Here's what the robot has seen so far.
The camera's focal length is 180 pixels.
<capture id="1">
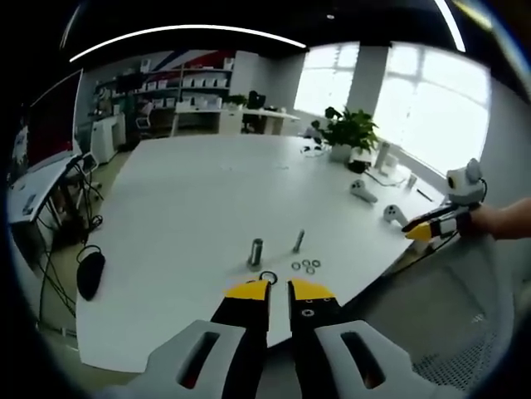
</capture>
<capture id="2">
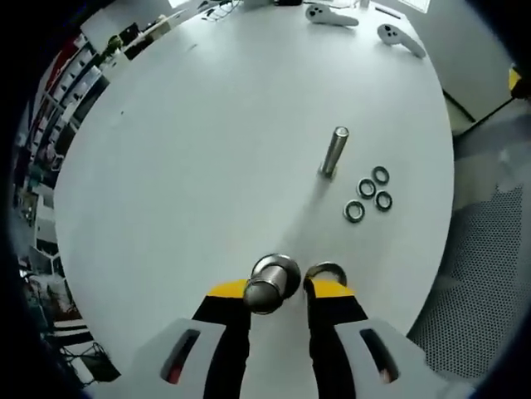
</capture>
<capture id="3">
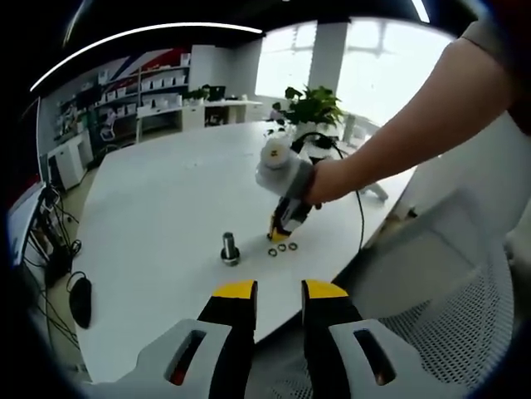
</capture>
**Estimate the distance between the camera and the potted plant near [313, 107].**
Looks like 35.2 inches.

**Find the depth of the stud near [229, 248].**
Around 11.4 inches.

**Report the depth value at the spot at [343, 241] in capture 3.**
15.4 inches, roughly.

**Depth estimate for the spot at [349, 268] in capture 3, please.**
Around 14.0 inches.

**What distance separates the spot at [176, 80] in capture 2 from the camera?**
I'd say 9.0 inches.

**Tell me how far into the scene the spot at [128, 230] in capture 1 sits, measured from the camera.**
It's roughly 12.1 inches from the lens.

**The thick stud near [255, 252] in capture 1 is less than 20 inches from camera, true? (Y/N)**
Y

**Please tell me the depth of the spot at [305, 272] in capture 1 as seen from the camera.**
It's 13.1 inches away.

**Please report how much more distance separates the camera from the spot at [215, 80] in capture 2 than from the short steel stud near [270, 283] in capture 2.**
5.2 inches farther.

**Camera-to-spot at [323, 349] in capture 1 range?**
The depth is 1.7 inches.

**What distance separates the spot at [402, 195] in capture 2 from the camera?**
About 5.5 inches.

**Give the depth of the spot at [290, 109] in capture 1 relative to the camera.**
About 166.1 inches from the camera.

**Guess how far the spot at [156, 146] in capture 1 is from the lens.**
About 30.5 inches.

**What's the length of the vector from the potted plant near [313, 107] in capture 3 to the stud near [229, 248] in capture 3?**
~36.1 inches

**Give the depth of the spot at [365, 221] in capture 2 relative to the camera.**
Depth: 5.5 inches.

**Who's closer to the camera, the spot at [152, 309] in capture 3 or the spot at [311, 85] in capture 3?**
The spot at [152, 309] in capture 3, it seems.

